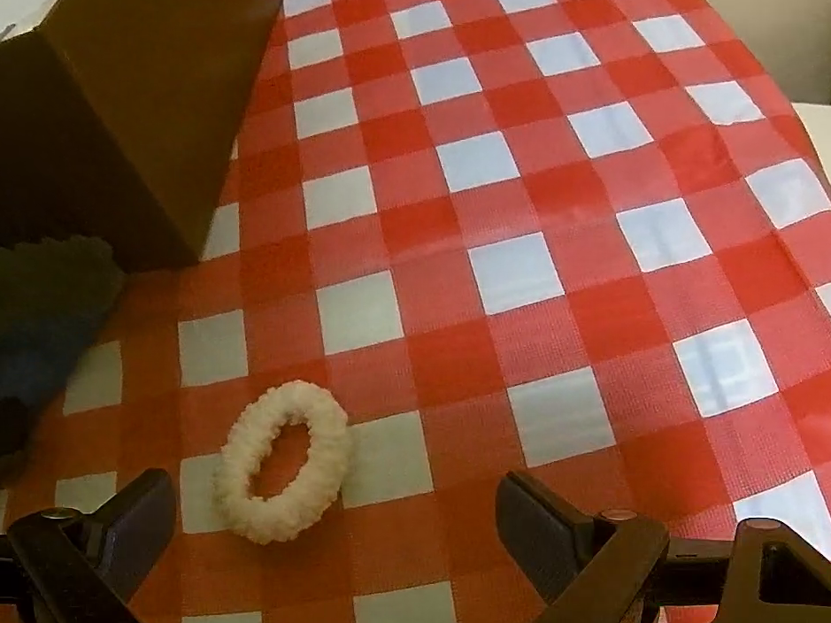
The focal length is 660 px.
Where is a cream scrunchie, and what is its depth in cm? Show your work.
Position in the image: (261, 519)
Edge pixels: (250, 539), (318, 386)
Size in the image = sqrt((318 - 250)^2 + (539 - 386)^2) = 167 px
Physical size: about 5.1 cm
Distance from the camera = focal length * physical size / size in the image = 660 * 5.1 / 167 = 20.2 cm
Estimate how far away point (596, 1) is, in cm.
28.9
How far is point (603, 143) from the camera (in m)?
0.24
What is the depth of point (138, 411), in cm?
23.5
